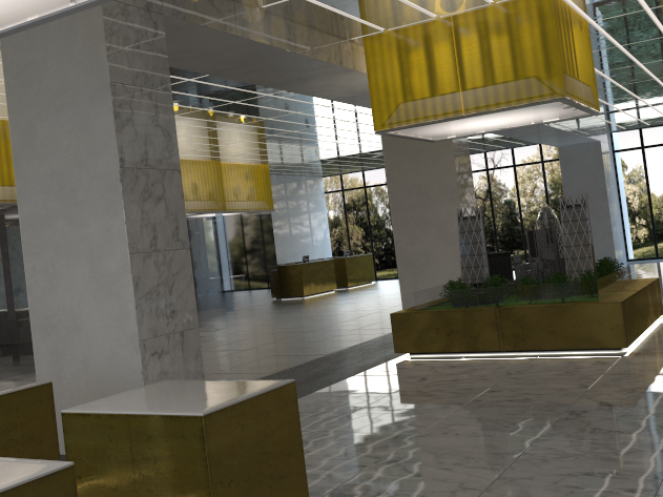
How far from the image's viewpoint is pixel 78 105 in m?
10.3

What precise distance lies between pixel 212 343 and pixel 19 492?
19.0 m

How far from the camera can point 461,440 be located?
1049 centimetres

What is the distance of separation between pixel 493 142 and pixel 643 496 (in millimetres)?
36241

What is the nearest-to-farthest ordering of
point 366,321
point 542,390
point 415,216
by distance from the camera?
point 542,390, point 415,216, point 366,321

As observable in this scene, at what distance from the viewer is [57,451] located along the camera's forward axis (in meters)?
8.65

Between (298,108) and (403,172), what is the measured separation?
3498mm

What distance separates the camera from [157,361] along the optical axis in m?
10.4

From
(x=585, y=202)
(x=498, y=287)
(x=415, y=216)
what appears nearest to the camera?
(x=498, y=287)

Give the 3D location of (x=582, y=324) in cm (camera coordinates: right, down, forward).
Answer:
(386, 123, 1659)

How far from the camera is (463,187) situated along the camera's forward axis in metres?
23.3

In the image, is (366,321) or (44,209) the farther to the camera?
(366,321)

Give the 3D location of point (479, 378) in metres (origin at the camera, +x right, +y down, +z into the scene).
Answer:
(2.07, 1.94, 14.73)

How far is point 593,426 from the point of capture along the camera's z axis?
10966 mm

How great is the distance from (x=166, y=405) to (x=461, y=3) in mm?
11059

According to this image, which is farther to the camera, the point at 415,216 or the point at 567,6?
the point at 415,216

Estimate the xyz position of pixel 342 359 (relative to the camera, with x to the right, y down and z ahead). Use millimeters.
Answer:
(149, 2132, 18108)

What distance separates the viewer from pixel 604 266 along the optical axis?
65.6 feet

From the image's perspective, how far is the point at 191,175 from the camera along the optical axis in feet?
109

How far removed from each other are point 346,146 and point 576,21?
19.0 meters

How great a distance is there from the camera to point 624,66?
2607cm

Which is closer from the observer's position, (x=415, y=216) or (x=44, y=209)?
(x=44, y=209)

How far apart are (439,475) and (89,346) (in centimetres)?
404
